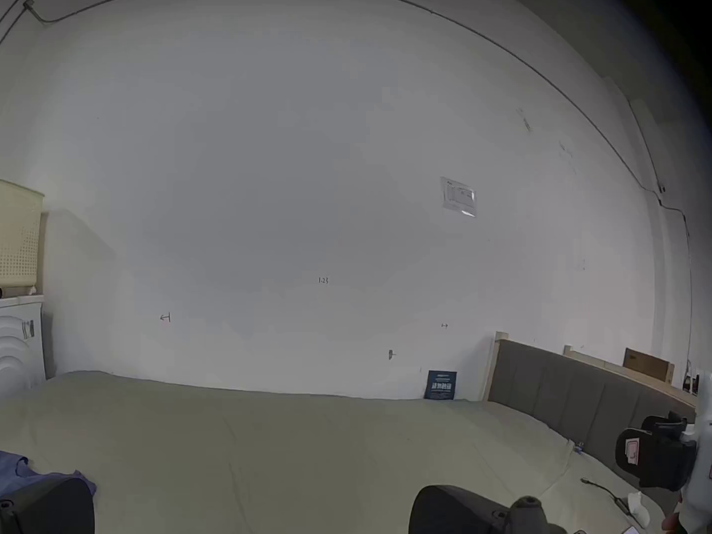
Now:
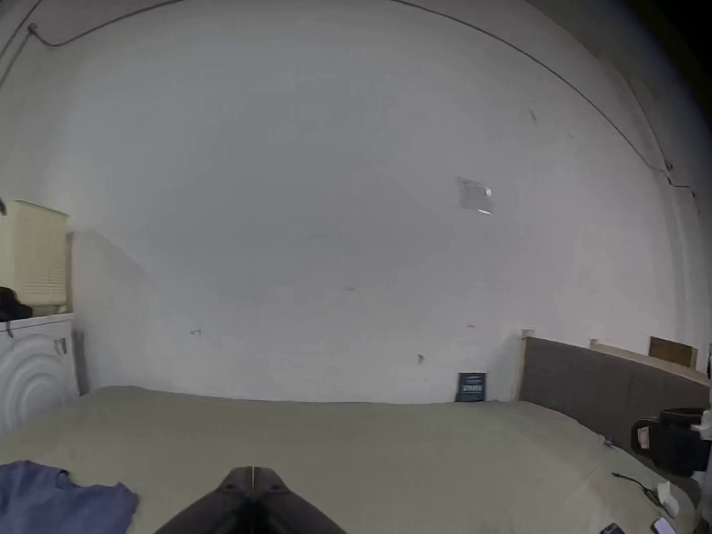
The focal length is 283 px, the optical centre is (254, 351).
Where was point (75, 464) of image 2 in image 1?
[36, 451]
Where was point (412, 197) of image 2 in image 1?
[393, 193]
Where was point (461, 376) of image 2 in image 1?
[431, 374]
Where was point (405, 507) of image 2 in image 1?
[367, 506]
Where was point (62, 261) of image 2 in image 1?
[34, 241]
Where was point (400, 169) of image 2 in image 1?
[383, 165]
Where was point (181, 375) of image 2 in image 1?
[149, 362]
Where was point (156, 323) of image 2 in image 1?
[125, 308]
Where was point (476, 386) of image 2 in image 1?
[446, 384]
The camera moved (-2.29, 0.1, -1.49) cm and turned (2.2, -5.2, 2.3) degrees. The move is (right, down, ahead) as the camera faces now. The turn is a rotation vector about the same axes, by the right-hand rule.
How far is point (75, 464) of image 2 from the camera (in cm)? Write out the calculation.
In image 1: (36, 451)
Lens distortion: too large to triangulate
Estimated depth ≈ 55.9 cm
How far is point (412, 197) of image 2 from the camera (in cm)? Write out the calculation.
In image 1: (393, 193)
Lens distortion: too large to triangulate
Estimated depth ≈ 99.1 cm
